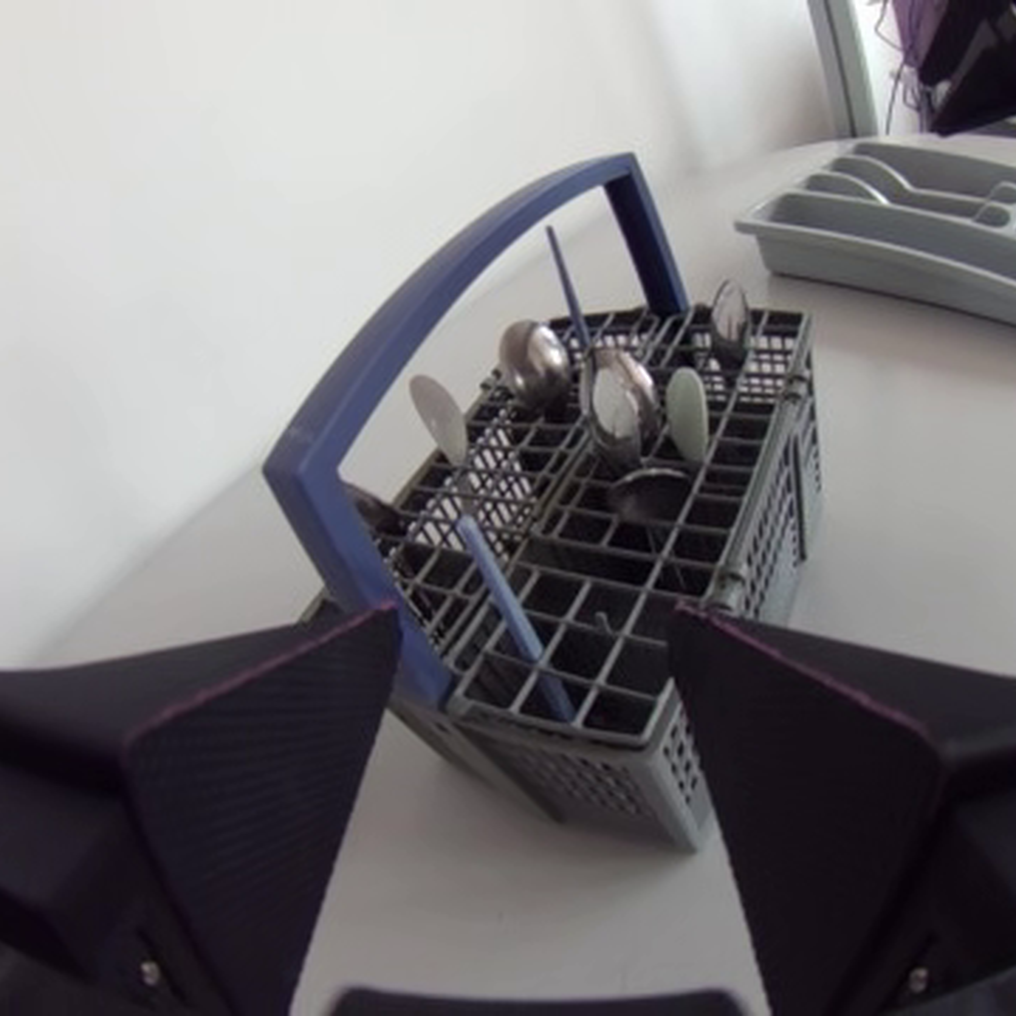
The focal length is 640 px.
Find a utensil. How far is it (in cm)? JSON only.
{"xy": [534, 354], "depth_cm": 26.2}
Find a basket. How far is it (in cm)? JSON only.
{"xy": [565, 729], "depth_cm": 15.7}
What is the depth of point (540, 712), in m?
0.168
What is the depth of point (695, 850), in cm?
22.0
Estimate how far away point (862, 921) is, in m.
0.049
